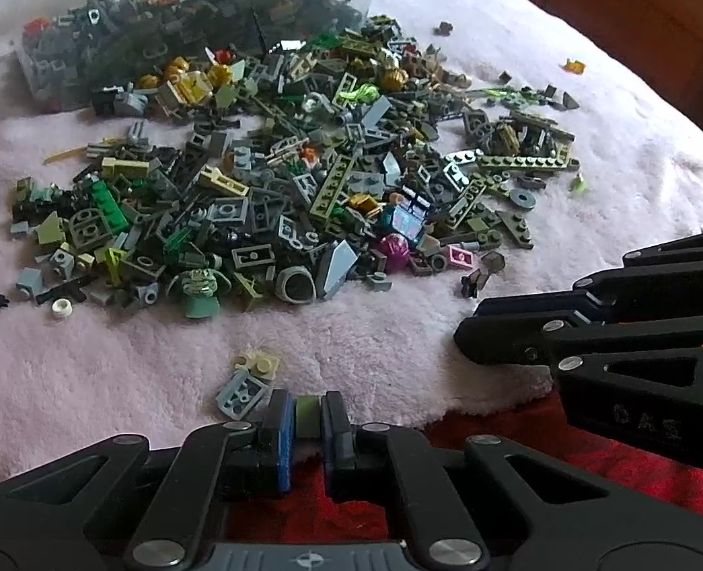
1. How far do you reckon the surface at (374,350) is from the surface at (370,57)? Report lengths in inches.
9.0
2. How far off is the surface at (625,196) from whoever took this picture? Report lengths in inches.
11.4
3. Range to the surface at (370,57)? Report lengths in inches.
12.7
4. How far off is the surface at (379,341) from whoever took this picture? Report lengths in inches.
7.4
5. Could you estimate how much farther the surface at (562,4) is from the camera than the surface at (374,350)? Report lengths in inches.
40.2
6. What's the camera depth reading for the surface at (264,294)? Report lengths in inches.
7.5
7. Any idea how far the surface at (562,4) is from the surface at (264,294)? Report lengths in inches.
57.4
